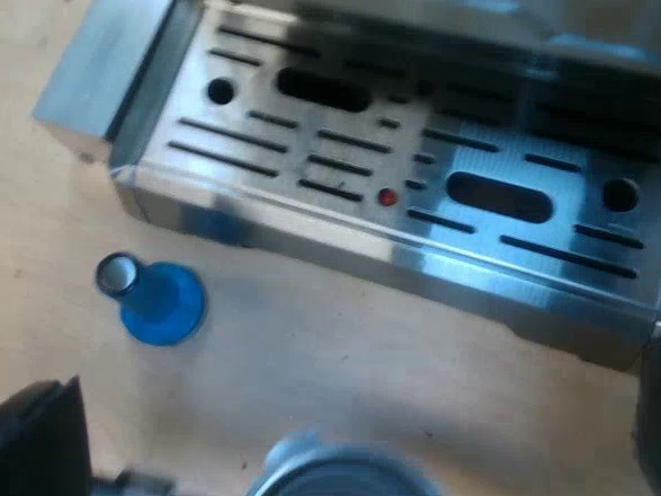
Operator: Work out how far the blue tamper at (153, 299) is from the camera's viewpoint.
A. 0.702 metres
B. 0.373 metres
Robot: B
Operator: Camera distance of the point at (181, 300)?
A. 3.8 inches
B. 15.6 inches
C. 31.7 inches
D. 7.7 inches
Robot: B
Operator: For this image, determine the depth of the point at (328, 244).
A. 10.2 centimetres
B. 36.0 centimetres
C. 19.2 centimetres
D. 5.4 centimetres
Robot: B
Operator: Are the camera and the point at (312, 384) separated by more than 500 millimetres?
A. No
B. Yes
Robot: A
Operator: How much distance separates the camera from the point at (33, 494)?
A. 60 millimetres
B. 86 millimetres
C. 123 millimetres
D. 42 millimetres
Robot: B
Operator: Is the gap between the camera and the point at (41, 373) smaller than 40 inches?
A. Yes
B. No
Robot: A
